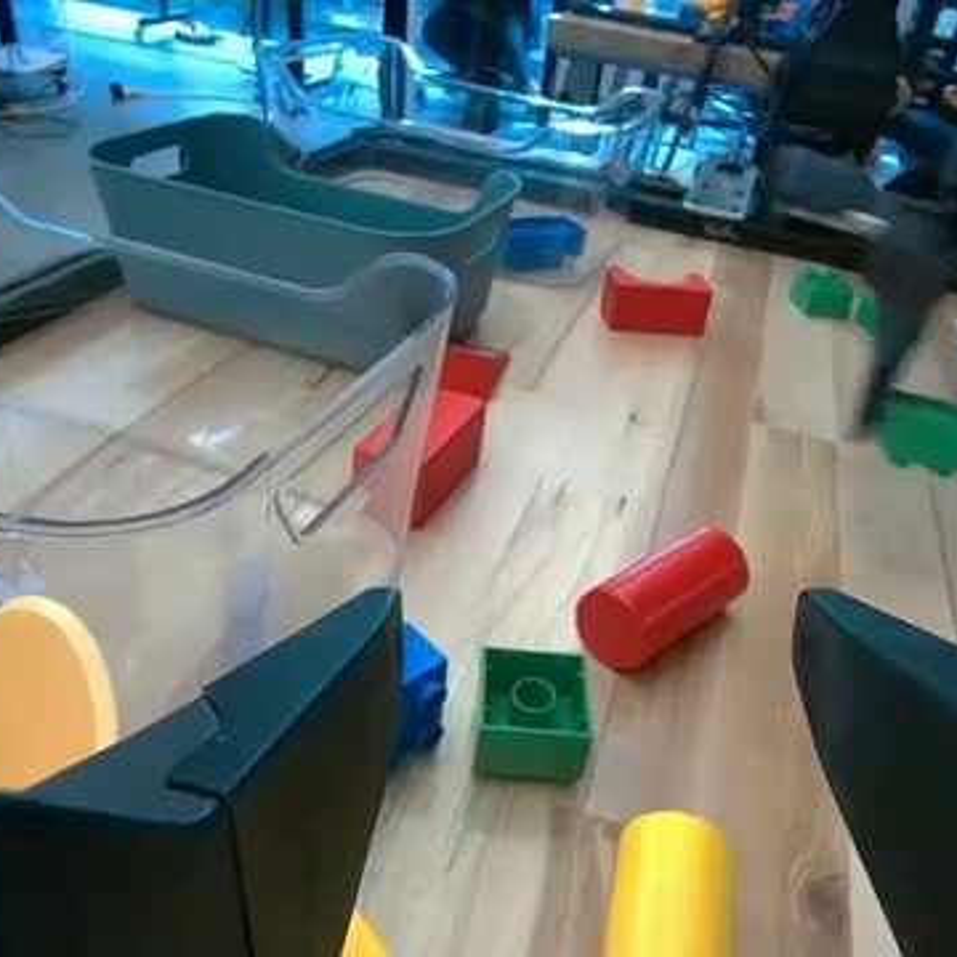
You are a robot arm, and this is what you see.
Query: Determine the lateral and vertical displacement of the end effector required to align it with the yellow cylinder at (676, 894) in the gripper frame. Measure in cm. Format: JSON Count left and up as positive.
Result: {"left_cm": -2.4, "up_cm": -9.3}
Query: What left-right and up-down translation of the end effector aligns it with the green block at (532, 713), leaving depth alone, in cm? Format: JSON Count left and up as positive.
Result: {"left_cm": 0.7, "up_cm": -8.5}
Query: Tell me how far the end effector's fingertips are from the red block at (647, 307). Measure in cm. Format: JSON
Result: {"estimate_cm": 43.3}
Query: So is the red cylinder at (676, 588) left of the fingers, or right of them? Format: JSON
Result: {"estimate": "right"}
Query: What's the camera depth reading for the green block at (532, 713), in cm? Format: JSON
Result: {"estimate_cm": 23.9}
